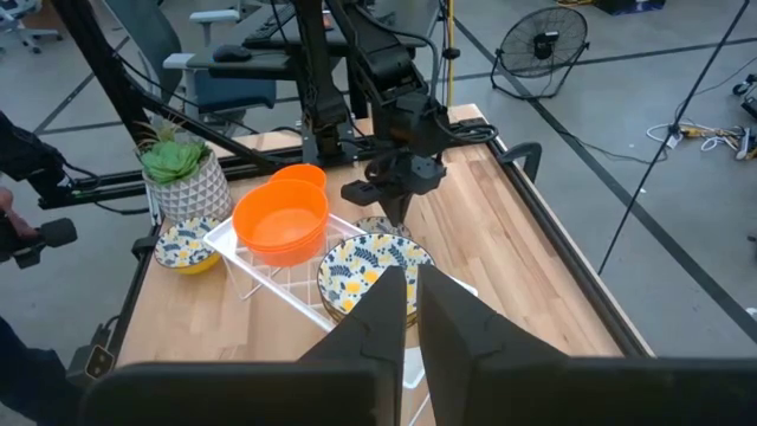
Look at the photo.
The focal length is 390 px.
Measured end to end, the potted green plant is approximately 18.1 centimeters.
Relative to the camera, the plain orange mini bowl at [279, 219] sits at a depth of 52.4 centimeters.
